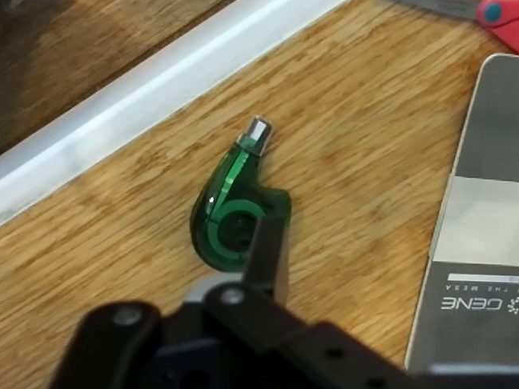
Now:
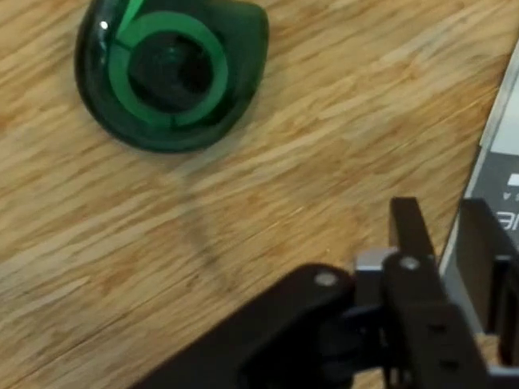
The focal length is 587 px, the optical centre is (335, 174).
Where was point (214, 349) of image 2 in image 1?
on the gripper
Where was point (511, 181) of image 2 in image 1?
[450, 278]
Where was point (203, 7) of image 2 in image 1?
[255, 193]
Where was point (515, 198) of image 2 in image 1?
[454, 288]
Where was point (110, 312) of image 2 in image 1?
hidden
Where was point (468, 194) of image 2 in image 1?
[423, 286]
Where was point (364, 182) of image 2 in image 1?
[355, 280]
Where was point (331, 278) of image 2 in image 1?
on the gripper
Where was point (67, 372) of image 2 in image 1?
out of view
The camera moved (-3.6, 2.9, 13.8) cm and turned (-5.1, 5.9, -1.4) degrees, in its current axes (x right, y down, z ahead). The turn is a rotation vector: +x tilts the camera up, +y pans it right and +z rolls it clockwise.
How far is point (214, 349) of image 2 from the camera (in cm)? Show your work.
Same point in image 1: it moves with the camera, so can't triangulate
Estimated depth ~ 9.8 cm
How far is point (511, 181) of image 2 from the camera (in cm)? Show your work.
Same point in image 1: (450, 278)
Lens distortion: small
Corrected for the turn = (450, 278) rotated by (5.1, -5.9, 1.4) degrees = (385, 226)
Parallax in x = 385 - 511 = -126 px
Pixels from centre = 385 - 335 = 50 px
Depth = (focal length * move right - pixels from centre * move ahead) / parallax = (587 * (-3.6) - 50 * 13.8) / (-126) = (-2113.2 - 690) / (-126) = -2803.2 / (-126) = 22.2 cm
